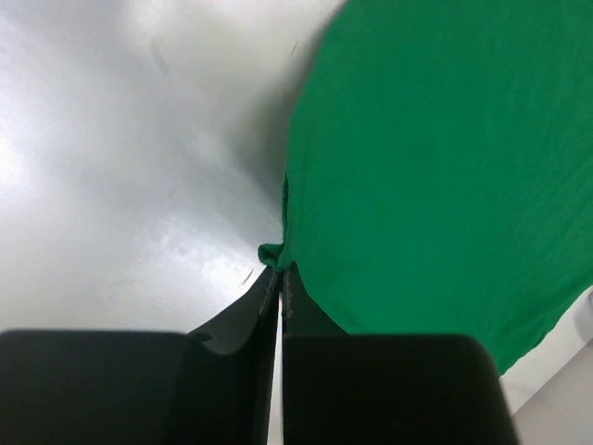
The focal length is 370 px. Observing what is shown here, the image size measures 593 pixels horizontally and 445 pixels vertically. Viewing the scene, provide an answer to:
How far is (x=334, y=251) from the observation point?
259 mm

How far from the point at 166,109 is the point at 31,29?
0.058m

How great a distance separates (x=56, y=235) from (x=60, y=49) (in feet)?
0.296

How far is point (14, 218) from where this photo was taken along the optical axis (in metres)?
0.174

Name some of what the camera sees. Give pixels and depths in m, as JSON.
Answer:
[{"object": "green t-shirt", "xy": [435, 167], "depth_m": 0.261}]

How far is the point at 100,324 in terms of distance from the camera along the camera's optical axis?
0.224m

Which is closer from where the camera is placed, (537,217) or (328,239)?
(328,239)

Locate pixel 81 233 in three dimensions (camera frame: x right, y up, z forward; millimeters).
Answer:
(-114, -4, 191)

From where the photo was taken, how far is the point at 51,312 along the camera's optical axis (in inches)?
8.12

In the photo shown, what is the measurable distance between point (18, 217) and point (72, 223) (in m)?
0.023

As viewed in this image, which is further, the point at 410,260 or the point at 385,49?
the point at 410,260

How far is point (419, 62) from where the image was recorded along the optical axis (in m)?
0.217

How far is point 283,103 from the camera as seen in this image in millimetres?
203

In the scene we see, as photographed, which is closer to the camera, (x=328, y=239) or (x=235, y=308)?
(x=235, y=308)

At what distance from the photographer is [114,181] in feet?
0.608

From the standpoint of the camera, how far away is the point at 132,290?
0.727ft

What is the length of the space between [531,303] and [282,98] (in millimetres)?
392

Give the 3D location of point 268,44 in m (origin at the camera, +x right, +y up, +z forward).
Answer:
(-0.014, 0.092, 0.184)
